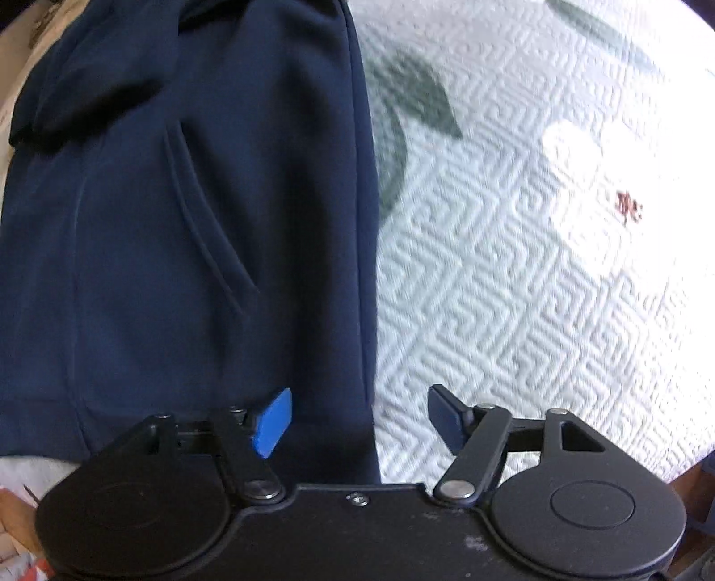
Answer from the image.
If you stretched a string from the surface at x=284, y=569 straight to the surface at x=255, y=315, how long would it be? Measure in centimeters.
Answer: 15.6
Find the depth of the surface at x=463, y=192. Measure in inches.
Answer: 7.4
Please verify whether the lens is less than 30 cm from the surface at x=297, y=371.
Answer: Yes.
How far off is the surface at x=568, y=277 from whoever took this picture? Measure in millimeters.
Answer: 180
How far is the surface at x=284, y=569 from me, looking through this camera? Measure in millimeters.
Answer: 39
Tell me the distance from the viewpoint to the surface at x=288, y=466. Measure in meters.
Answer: 0.155
